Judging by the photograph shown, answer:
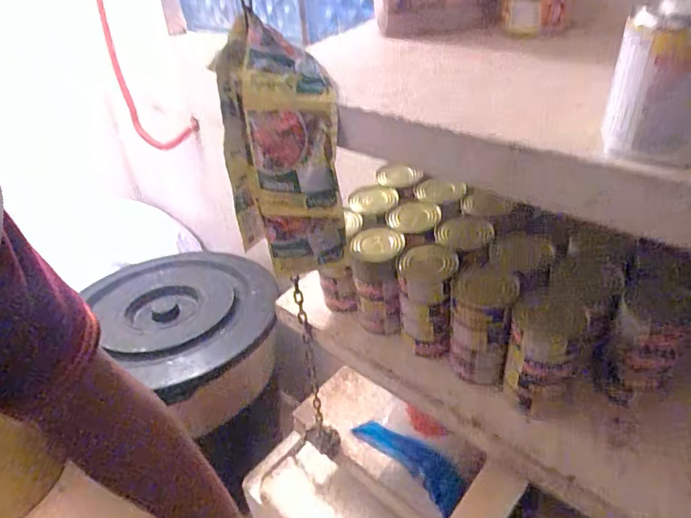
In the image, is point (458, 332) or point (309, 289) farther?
point (309, 289)

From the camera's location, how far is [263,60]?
41.8 cm

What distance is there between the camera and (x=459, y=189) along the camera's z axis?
60.5 cm

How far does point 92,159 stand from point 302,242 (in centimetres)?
120.6

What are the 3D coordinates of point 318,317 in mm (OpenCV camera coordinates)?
(-36, 79, 634)

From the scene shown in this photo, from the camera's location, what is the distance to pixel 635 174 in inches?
11.06

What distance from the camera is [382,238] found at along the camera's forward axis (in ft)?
1.80

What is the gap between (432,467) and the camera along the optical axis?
652mm

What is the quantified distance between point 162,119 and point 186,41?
22.6 cm

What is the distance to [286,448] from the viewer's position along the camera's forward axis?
3.003 feet

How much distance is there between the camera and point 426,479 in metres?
0.67

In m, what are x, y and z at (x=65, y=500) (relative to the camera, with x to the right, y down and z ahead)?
(-0.727, 0.627, 1.234)

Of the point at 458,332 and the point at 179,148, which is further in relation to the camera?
the point at 179,148

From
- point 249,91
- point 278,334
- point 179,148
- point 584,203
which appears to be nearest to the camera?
point 584,203

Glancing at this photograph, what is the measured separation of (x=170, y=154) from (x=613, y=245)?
1161 mm

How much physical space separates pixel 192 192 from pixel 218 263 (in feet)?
1.00

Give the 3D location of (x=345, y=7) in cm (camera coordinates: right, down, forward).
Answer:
(0.1, -39.3, 74.3)

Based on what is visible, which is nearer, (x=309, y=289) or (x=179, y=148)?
(x=309, y=289)

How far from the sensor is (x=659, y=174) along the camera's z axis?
0.909 ft

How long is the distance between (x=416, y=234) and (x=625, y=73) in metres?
0.30

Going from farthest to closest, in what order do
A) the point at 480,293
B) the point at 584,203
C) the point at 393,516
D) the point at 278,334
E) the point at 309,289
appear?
the point at 278,334 → the point at 393,516 → the point at 309,289 → the point at 480,293 → the point at 584,203

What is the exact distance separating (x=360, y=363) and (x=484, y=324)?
0.585 ft

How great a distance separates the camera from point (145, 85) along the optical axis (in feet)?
3.81
